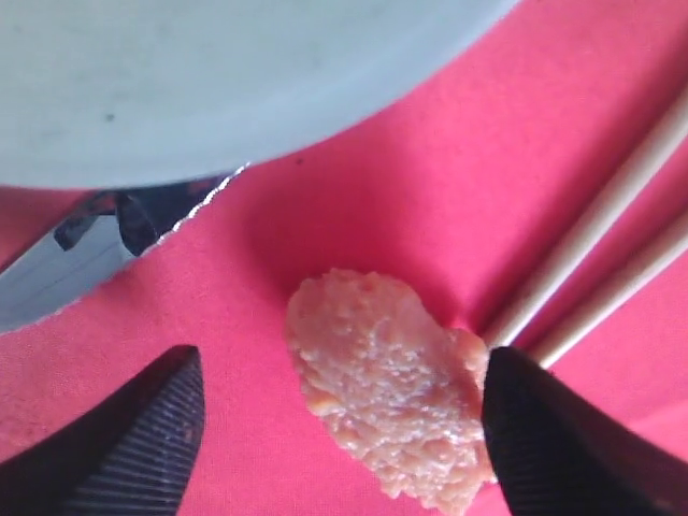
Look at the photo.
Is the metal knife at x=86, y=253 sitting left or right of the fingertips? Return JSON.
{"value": "left"}
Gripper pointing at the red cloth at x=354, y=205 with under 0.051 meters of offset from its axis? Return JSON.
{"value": true}
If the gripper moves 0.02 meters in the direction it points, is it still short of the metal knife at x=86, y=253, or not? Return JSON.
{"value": false}
